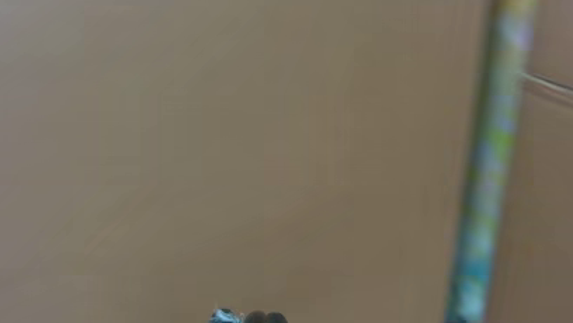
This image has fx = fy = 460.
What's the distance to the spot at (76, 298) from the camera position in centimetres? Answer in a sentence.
As far as I can tell, the spot at (76, 298) is 44.7 centimetres from the camera.
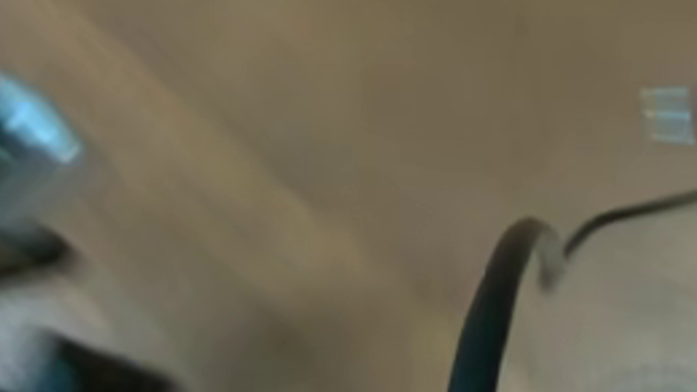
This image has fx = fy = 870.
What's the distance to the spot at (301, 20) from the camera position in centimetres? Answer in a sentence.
As far as I can tell, the spot at (301, 20) is 71.8 centimetres from the camera.
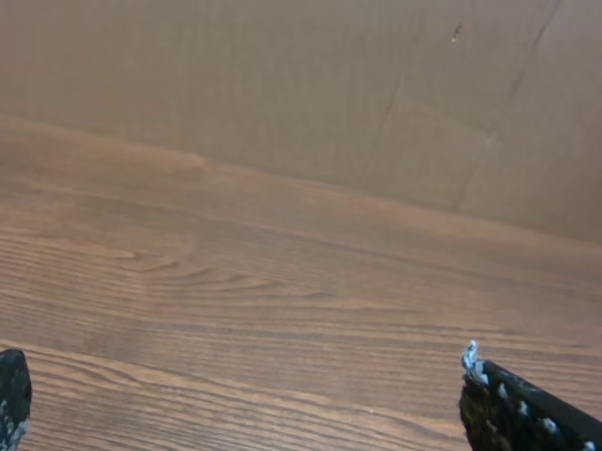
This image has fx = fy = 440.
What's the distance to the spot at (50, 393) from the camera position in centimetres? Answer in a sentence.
As far as I can tell, the spot at (50, 393) is 25.3 centimetres from the camera.
